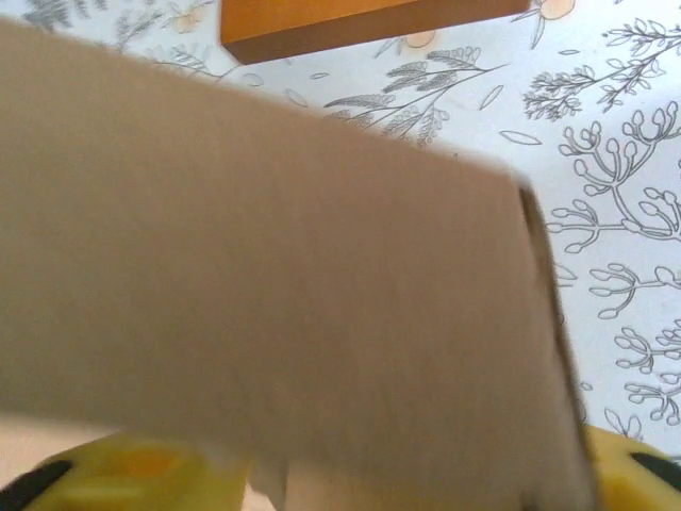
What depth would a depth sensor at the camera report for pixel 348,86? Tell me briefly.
The camera is 16.8 centimeters from pixel 348,86.
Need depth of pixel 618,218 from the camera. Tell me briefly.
It's 13.2 centimeters away.
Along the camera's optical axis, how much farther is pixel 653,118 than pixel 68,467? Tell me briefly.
I'd say 6.7 centimeters.
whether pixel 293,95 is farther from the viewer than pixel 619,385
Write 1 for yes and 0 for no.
1
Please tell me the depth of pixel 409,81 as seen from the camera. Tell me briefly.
Roughly 16.0 centimeters from the viewpoint.
